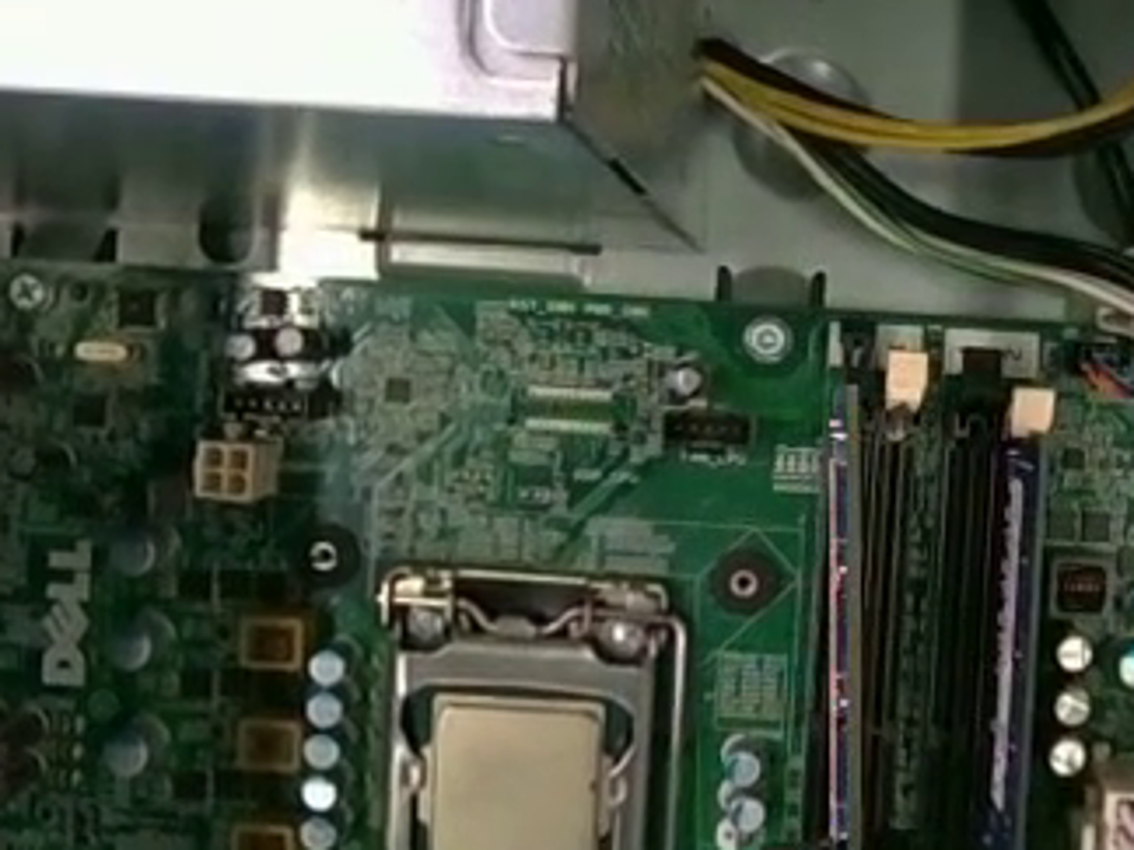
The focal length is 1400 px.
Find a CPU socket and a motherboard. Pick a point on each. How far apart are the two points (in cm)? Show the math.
CPU socket: at (530, 725), depth: about 24.0 cm
Motherboard: at (379, 655), depth: about 24.5 cm
Gap across the image: about 3.0 cm
Depth gap = 24.5 - 24.0 = 0.5 cm
Total distance = sqrt(gap across the image^2 + depth gap^2) = sqrt(3.0^2 + 0.5^2) = 3.0 cm
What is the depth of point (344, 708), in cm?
24.4
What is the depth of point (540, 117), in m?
0.105
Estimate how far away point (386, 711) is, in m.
0.244
